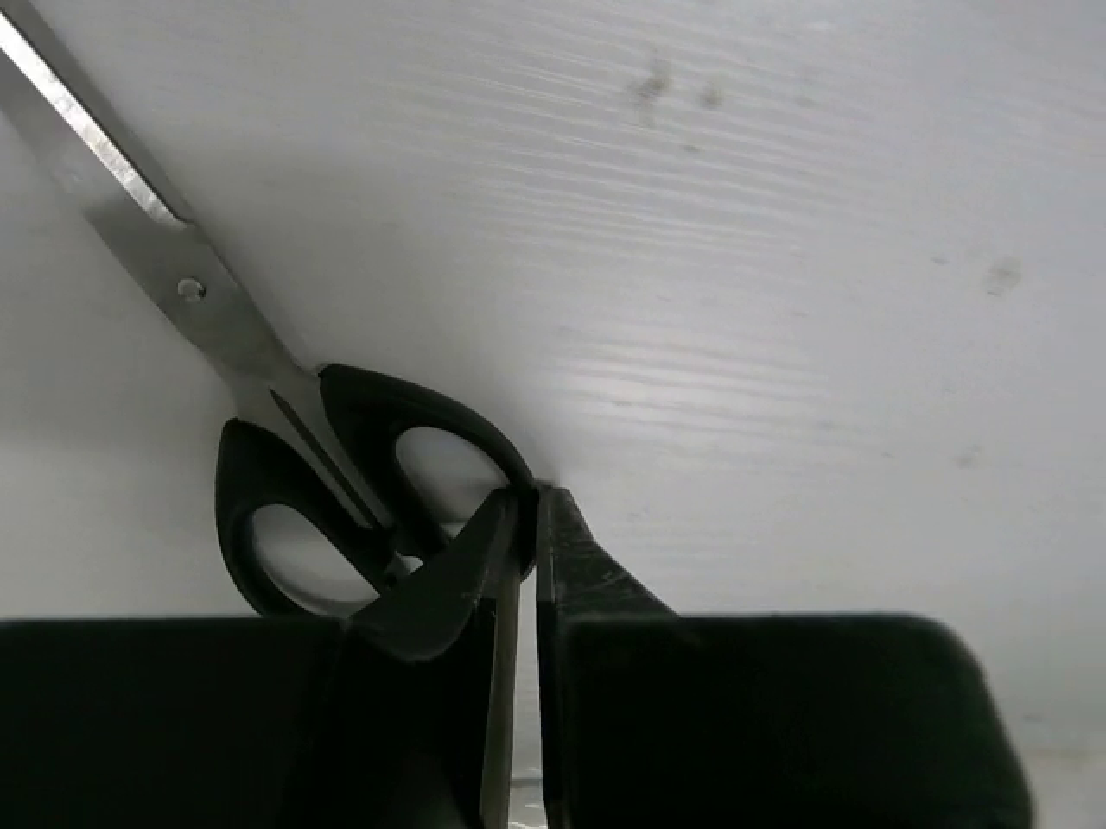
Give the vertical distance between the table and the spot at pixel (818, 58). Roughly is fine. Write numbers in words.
zero centimetres
